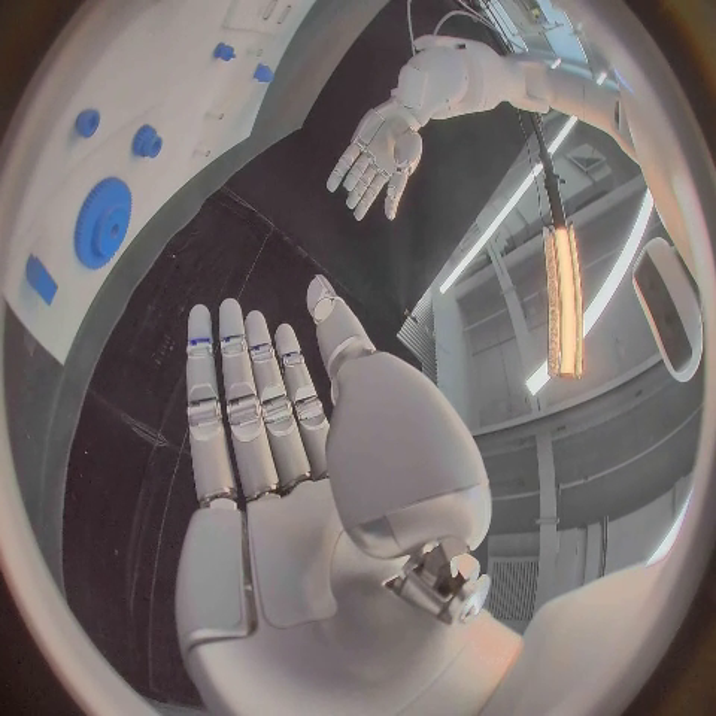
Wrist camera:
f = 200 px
Question: What depth does the camera see the spot at pixel 193,242 at? In cm, please.
Answer: 53.4 cm

Question: What depth does the camera see the spot at pixel 506,324 at? In cm, please.
Answer: 230.4 cm

Question: What depth does the camera see the spot at pixel 351,236 at? In cm, please.
Answer: 93.7 cm

Question: What depth does the camera see the spot at pixel 290,261 at? In cm, please.
Answer: 79.0 cm

Question: What depth does the camera see the spot at pixel 236,236 at? In cm, please.
Answer: 65.8 cm

Question: What depth does the camera see the spot at pixel 439,228 at? In cm, please.
Answer: 112.5 cm

Question: Tell me the distance from the camera to the spot at pixel 470,328. In cm, please.
Answer: 270.2 cm

